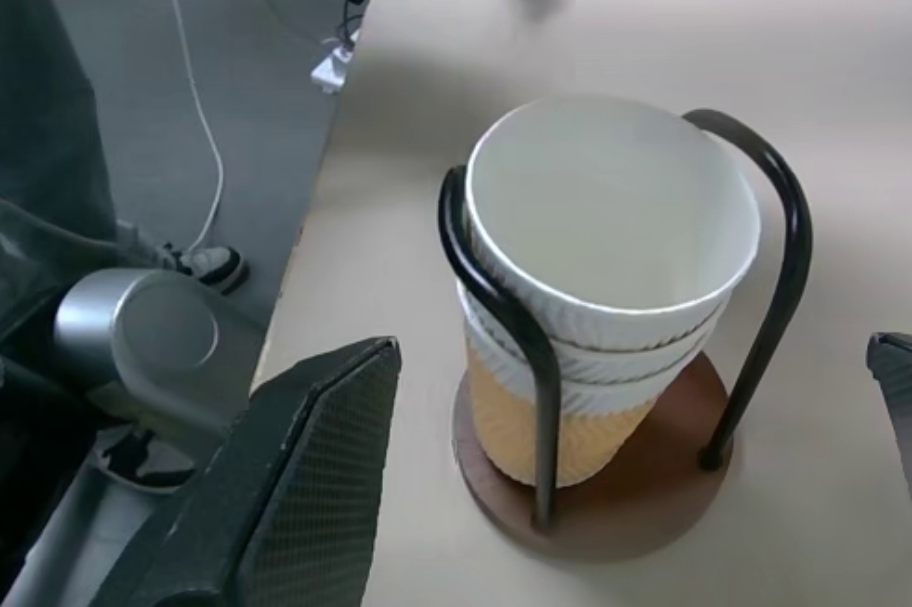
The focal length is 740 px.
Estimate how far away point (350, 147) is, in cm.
35.6
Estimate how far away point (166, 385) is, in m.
0.40
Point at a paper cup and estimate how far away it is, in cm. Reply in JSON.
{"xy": [615, 216], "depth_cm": 19.8}
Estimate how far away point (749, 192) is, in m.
0.17
